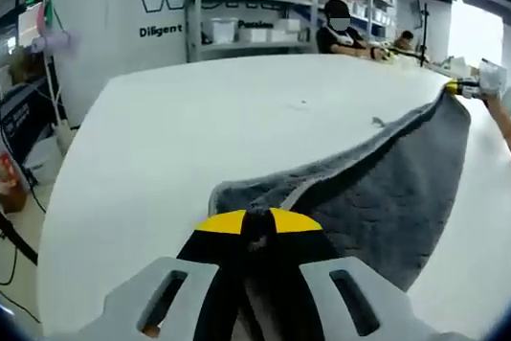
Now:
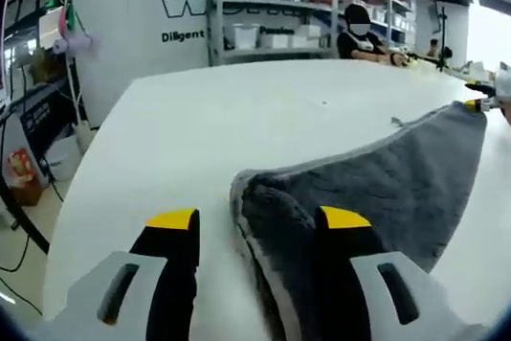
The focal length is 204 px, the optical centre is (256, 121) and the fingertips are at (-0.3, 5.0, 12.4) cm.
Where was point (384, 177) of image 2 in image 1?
[366, 185]
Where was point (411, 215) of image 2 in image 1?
[395, 224]
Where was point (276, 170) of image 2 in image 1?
[251, 179]
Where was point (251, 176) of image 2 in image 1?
[225, 188]
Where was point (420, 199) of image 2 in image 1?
[404, 207]
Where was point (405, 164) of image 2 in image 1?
[388, 169]
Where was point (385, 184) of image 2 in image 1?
[367, 192]
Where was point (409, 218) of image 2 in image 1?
[393, 229]
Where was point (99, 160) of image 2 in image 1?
[78, 168]
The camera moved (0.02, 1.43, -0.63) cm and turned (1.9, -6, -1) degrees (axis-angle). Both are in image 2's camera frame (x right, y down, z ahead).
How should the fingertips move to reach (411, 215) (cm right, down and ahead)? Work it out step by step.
Same point in image 1: (395, 224)
Lens distortion: too large to triangulate
Estimated depth ≈ 13.8 cm
Right of the camera ≈ 14.9 cm
Down from the camera ≈ 9.0 cm
From the fingertips = (right, down, depth) − fingertips = (14.9, 9.0, 13.8) − (-0.3, 5.0, 12.4) = (15.2, 4.0, 1.4) cm
Between the fingers? no
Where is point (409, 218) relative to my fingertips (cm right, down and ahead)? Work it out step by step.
Same point in image 1: (393, 229)
Lens distortion: too large to triangulate
Estimated depth ≈ 13.4 cm
Right of the camera ≈ 14.3 cm
Down from the camera ≈ 9.1 cm
From the fingertips = (right, down, depth) − fingertips = (14.3, 9.1, 13.4) − (-0.3, 5.0, 12.4) = (14.6, 4.1, 1.0) cm
Between the fingers? no
